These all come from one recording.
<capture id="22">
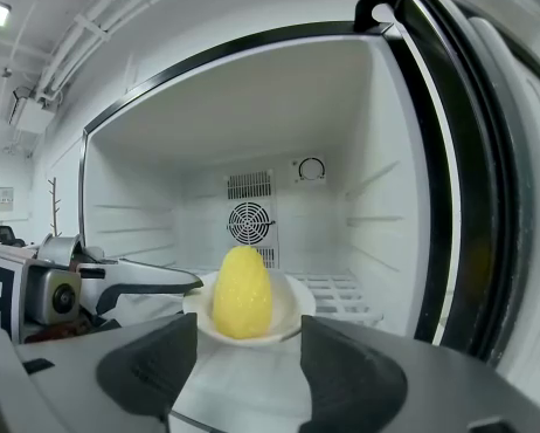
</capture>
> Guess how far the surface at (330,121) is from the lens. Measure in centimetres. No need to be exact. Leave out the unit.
23
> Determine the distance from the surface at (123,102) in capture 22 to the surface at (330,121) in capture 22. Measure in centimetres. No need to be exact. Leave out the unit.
28
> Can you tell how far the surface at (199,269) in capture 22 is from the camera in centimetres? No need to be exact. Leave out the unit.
36
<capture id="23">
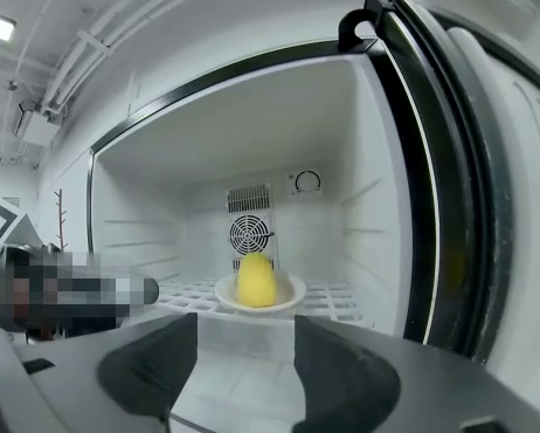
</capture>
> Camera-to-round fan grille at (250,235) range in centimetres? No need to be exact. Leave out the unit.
36
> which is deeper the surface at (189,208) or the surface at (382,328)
surface at (189,208)
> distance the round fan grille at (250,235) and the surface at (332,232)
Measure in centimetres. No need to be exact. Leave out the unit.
16
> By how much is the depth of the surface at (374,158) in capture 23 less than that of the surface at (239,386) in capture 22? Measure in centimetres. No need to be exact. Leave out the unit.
7
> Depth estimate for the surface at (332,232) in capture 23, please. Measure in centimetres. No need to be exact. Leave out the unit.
32
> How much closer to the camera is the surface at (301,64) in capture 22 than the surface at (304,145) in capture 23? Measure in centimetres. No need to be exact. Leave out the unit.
14
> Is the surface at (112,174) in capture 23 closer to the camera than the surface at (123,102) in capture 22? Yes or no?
no
